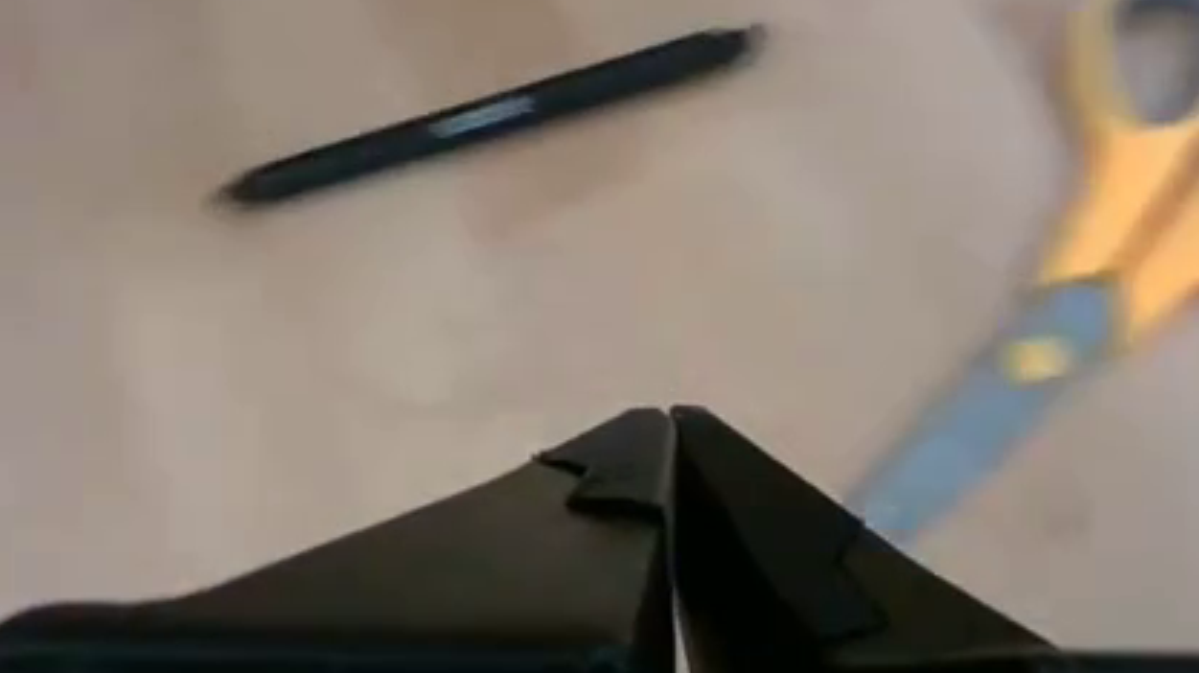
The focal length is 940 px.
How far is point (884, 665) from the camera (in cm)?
5.2
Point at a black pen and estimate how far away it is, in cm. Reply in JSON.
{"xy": [662, 67], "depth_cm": 23.7}
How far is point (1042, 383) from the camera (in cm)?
20.7
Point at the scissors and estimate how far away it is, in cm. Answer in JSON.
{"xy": [1165, 231], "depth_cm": 20.7}
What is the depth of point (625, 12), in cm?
25.1
